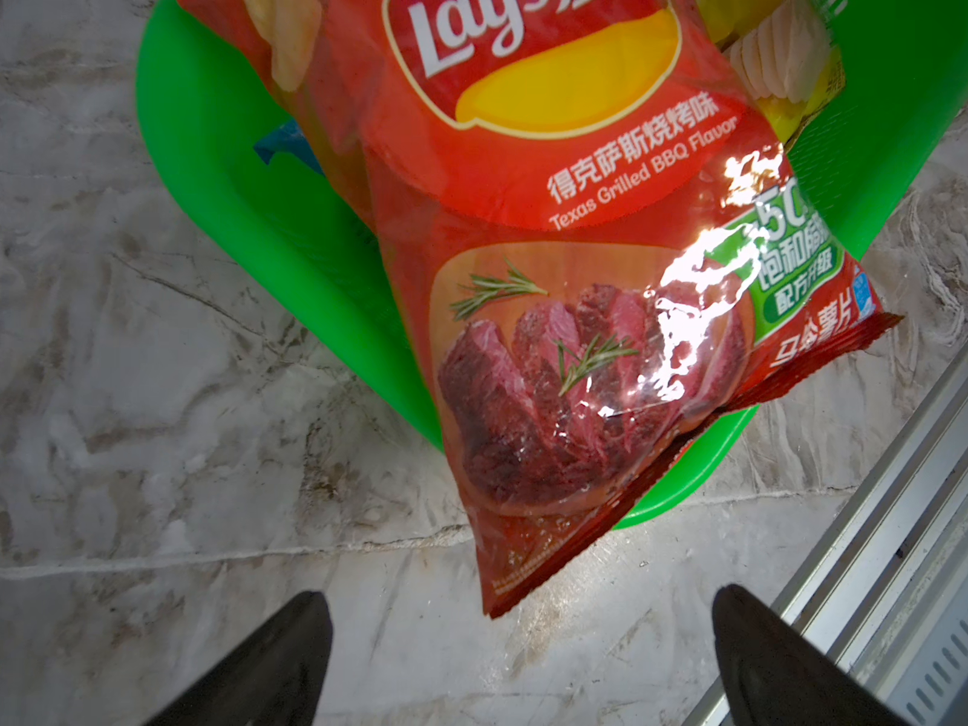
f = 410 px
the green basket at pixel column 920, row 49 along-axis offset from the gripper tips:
0.216 meters
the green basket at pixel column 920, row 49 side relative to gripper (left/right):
right
